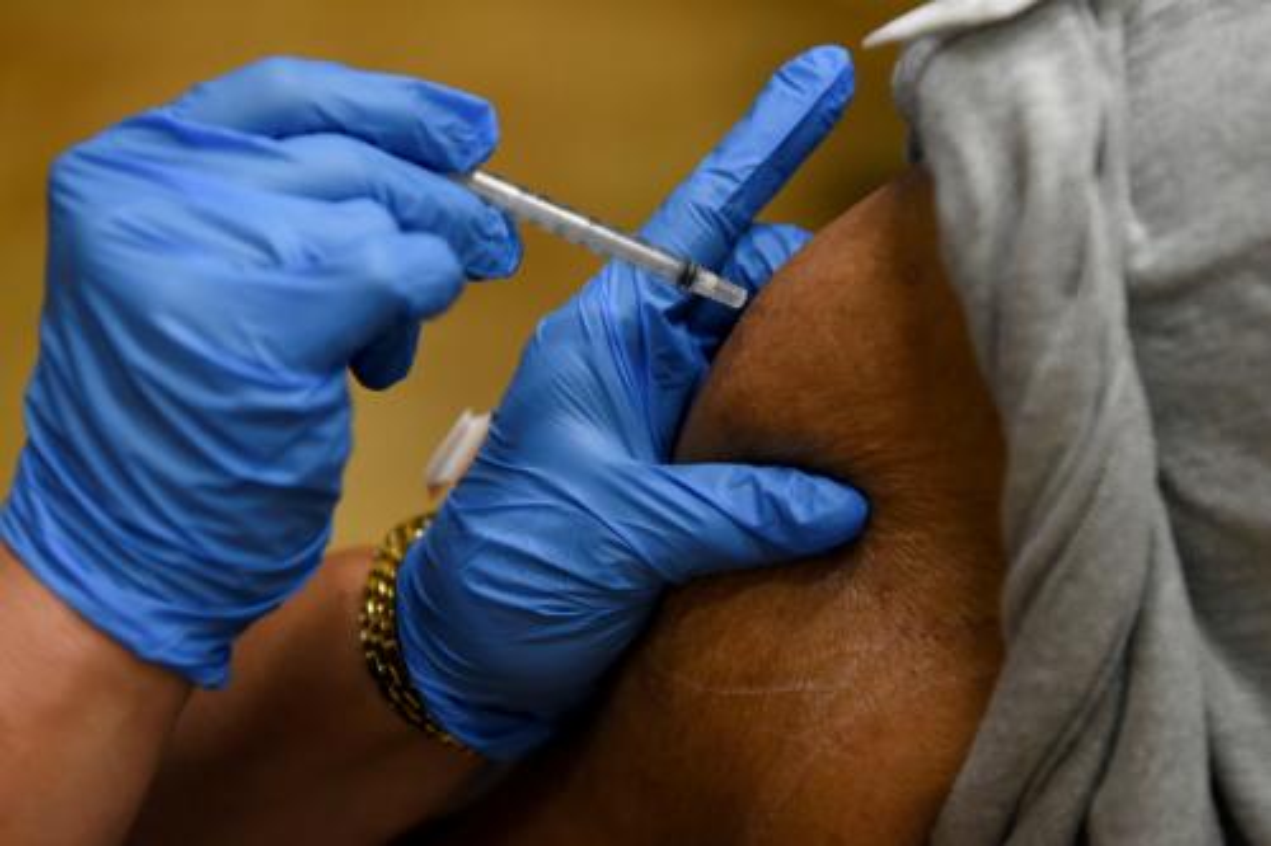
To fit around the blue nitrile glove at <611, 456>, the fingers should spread 0.08 meters.
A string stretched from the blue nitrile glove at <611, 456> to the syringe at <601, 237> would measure 0.05 meters.
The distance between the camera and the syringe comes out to 0.39 meters.
